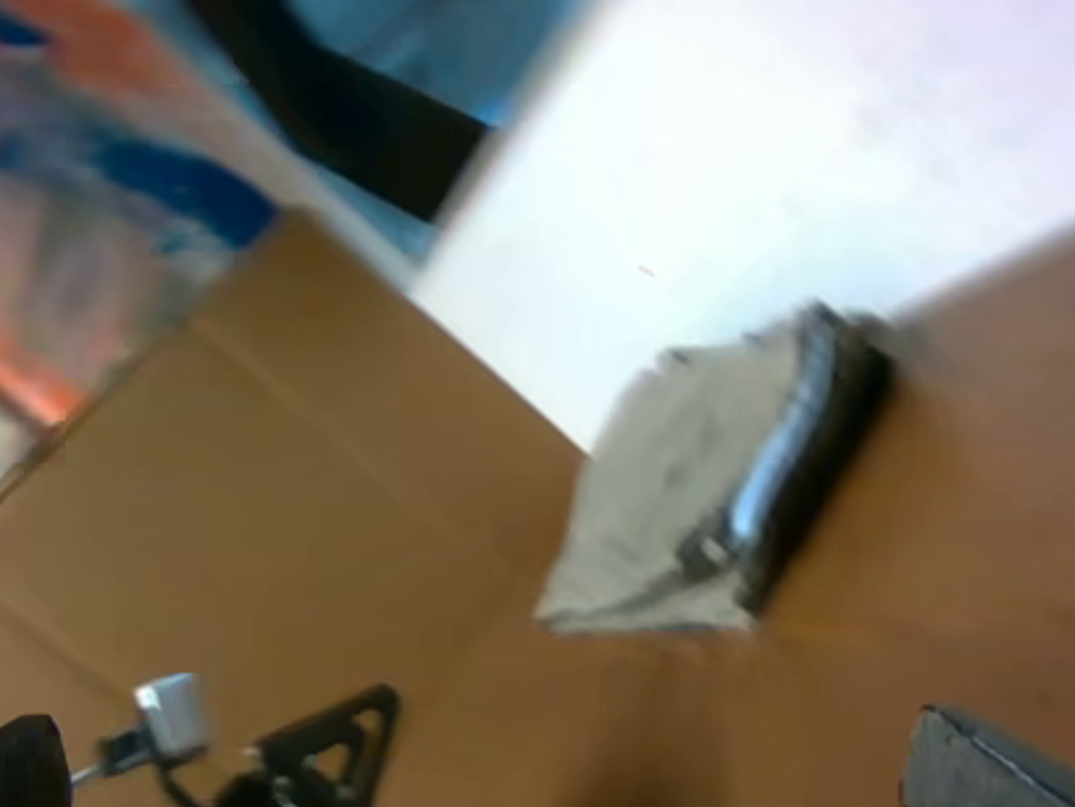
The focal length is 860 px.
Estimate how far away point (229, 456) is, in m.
1.027
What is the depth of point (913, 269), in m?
0.671
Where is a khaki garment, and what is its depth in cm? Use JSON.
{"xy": [700, 513], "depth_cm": 58.4}
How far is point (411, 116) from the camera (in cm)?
87.9
